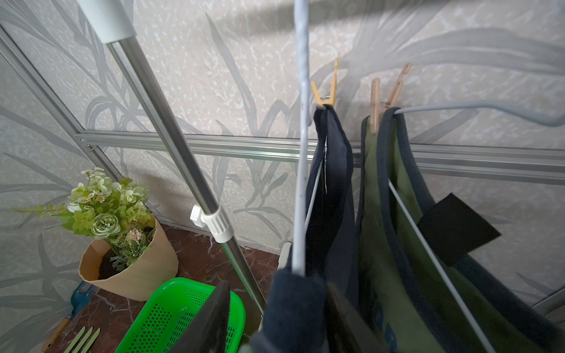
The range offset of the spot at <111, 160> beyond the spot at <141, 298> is 4 inches.
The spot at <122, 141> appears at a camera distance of 21 inches.
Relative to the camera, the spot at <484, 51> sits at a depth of 9 inches.
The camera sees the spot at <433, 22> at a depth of 9 inches.
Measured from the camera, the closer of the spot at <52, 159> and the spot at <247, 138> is the spot at <247, 138>.
